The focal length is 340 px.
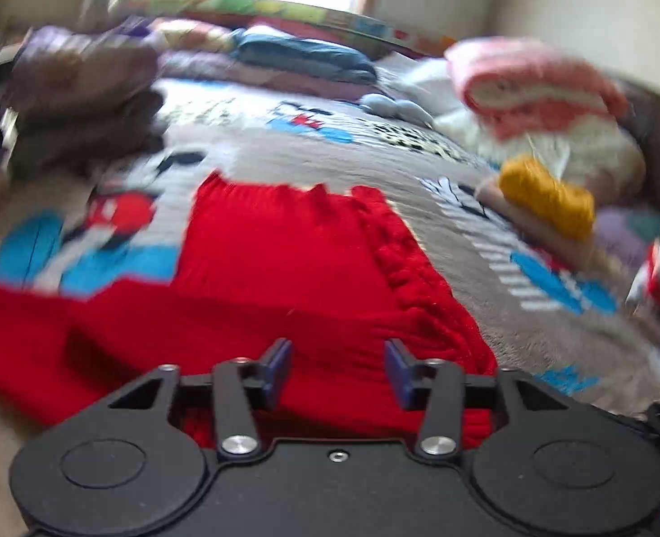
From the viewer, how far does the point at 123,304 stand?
0.602 ft

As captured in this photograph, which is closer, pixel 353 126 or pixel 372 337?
pixel 372 337

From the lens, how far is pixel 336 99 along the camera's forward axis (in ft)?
3.766

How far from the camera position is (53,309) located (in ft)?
0.549

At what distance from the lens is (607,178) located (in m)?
0.665

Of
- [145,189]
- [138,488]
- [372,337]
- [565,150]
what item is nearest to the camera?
[138,488]

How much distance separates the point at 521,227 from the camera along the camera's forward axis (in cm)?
51.1

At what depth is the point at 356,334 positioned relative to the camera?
0.725 ft

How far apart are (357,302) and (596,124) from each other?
1007 millimetres

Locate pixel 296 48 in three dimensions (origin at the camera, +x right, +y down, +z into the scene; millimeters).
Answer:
(-136, -846, 1085)

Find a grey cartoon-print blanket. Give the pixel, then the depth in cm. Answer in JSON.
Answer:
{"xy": [320, 158], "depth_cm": 52.7}

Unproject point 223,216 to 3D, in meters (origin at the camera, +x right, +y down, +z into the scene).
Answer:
(-0.103, -0.050, 0.309)

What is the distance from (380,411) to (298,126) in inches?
25.33

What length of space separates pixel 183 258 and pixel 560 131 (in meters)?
1.013

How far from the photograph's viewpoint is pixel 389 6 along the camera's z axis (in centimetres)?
137.6

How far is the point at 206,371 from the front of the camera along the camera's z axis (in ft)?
0.569

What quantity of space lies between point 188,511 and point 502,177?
594 millimetres

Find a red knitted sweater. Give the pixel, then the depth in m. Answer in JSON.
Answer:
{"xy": [293, 266], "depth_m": 0.276}
